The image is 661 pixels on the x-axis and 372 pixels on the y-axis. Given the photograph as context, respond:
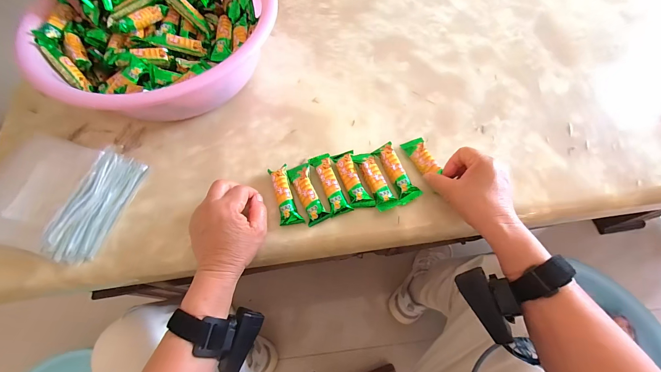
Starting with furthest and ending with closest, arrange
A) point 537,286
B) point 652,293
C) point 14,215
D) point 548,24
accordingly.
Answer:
point 652,293 > point 548,24 > point 14,215 > point 537,286

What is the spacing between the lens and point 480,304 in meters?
0.290

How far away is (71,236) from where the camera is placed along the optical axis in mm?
334

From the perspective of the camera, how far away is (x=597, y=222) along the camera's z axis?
0.883 m

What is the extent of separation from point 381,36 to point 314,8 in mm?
149

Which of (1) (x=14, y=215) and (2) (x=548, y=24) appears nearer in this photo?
(1) (x=14, y=215)

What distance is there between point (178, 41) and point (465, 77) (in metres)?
0.456

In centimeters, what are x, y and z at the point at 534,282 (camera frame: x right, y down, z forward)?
(19.2, 9.1, 27.2)

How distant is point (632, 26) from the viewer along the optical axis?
54.5cm

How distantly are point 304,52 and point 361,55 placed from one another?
0.338ft

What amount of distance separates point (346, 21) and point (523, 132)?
1.214 ft

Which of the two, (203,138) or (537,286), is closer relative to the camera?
(537,286)

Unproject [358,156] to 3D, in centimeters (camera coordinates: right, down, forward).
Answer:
(4.0, -4.2, 41.1)

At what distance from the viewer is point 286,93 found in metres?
0.478

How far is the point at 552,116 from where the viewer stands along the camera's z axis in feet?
1.494

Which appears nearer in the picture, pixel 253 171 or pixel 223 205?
pixel 223 205

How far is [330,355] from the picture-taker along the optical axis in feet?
2.490

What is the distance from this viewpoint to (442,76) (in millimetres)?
486

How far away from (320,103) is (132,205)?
0.308m

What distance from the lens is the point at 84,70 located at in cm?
42.1

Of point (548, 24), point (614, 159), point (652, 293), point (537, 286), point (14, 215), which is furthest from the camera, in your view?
point (652, 293)

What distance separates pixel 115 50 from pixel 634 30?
0.885 metres

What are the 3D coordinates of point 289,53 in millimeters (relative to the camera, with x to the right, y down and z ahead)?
(-74, -235, 513)
